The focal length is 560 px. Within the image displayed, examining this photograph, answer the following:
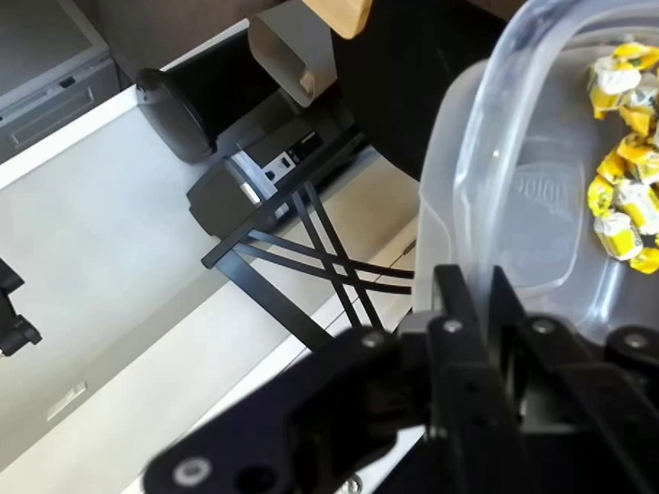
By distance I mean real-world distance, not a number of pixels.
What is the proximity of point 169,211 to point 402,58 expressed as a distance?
4.408 feet

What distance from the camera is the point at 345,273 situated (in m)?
1.22

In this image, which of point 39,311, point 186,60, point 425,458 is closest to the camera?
point 425,458

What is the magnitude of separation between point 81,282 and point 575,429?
2.09m

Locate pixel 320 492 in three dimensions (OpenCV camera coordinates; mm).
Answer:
(-2, 46, 105)

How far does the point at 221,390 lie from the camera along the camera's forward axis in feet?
5.32

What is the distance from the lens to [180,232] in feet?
6.99

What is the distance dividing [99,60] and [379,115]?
2820mm

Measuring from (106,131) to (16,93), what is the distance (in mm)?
1693

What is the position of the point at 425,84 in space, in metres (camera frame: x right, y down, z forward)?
(0.167, -0.281, 0.963)

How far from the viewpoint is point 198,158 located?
1860mm

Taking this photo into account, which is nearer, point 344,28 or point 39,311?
point 344,28

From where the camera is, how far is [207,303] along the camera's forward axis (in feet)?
5.74

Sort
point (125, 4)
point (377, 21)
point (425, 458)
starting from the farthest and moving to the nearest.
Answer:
point (125, 4) > point (377, 21) > point (425, 458)

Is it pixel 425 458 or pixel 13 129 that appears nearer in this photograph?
pixel 425 458

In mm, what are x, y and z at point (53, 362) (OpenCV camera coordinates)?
(-937, 395, 1989)

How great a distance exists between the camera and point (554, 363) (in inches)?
4.22

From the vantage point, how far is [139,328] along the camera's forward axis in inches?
81.16

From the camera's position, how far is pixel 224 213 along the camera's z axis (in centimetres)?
188.5

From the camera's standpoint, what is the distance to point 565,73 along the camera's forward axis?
0.19 meters

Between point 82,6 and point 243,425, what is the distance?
3.67 metres

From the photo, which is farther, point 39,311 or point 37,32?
point 37,32

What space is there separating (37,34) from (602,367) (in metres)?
3.72
